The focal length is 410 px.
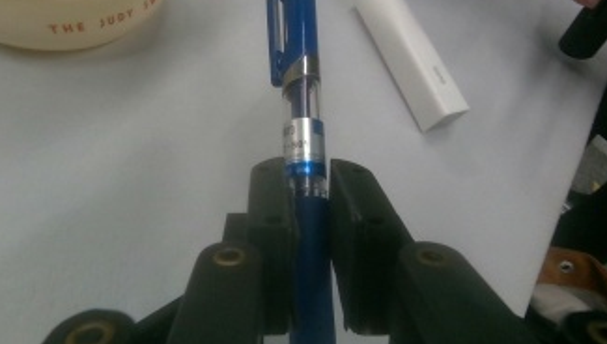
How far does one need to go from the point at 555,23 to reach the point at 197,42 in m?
0.28

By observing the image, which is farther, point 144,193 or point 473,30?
point 473,30

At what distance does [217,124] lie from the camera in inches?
6.78

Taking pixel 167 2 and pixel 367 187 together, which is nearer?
pixel 367 187

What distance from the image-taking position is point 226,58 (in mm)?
189

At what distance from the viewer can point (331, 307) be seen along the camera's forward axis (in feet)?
0.28

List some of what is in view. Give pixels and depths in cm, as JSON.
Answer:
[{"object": "blue pen", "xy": [301, 113], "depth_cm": 9.5}]

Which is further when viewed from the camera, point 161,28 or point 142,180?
point 161,28

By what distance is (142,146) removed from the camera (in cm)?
15.5

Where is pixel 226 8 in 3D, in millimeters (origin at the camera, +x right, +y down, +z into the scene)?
(-39, -83, 203)

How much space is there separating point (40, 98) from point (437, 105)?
176 millimetres

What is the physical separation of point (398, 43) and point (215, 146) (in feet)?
0.37

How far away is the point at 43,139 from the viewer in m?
0.14

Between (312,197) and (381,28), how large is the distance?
0.16 meters

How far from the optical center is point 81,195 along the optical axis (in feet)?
0.45

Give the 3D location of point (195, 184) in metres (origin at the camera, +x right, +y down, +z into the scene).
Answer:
(-0.043, 0.005, 0.157)

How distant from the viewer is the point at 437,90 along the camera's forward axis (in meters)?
0.21

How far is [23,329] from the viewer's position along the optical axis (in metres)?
0.12
